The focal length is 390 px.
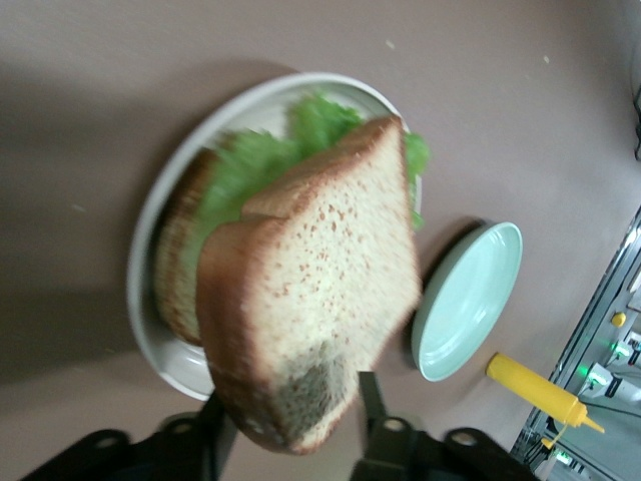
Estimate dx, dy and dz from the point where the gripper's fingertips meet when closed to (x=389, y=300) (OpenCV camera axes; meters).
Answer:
(0.041, -0.037, 0.017)

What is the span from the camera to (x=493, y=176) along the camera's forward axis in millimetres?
412

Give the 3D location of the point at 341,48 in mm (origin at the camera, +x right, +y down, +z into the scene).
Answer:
(10, -112, 221)

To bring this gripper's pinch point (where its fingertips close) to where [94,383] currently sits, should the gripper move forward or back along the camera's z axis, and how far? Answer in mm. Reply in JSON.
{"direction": "forward", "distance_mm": 34}

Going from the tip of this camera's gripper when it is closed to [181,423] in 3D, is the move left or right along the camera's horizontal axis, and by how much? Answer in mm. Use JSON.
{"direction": "left", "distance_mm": 32}

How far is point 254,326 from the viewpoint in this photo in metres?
0.11

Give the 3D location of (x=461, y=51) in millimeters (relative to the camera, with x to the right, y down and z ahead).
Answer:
(104, -147, 293)

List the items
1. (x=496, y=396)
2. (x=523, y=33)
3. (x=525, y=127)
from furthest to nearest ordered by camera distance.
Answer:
1. (x=496, y=396)
2. (x=525, y=127)
3. (x=523, y=33)

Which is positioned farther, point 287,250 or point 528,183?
point 528,183

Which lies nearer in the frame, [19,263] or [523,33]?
[19,263]

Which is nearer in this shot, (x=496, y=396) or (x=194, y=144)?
(x=194, y=144)

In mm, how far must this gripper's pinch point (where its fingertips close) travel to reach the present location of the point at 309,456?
262

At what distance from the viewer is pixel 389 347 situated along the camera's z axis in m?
0.41

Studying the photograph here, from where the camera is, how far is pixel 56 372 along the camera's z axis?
0.18 metres

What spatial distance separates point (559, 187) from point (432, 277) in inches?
12.13

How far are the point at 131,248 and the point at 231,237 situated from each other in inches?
3.76

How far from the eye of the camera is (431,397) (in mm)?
557

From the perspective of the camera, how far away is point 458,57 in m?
0.29

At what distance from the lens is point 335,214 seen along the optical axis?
0.14m

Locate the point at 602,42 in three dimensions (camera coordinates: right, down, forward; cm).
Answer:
(33.3, -24.2, 46.1)

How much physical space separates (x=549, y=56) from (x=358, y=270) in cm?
37.5

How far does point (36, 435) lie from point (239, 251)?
169 millimetres

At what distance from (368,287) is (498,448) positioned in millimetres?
76

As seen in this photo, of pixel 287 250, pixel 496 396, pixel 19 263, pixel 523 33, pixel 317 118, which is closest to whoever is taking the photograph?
pixel 287 250

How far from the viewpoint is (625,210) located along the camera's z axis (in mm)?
1017

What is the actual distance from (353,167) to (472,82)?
0.23 meters

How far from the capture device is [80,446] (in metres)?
0.10
